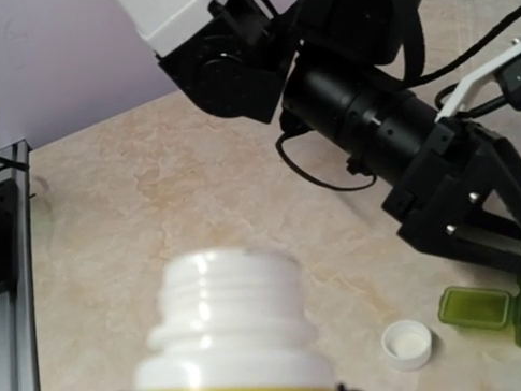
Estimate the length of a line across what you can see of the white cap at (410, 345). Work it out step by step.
Actual span ≈ 2.9 cm
Opposite edges: (382, 345), (431, 345)
Span in the image = 431 − 382 = 49 px
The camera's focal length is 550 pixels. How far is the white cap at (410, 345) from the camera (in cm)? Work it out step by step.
Depth = focal length × actual span ÷ span in the image = 550 × 2.9 ÷ 49 = 32.6 cm
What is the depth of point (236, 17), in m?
0.342
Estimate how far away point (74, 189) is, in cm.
58.3
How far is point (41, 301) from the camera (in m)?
0.438
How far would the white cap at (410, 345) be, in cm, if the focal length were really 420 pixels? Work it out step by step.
Depth = focal length × actual span ÷ span in the image = 420 × 2.9 ÷ 49 = 24.9 cm
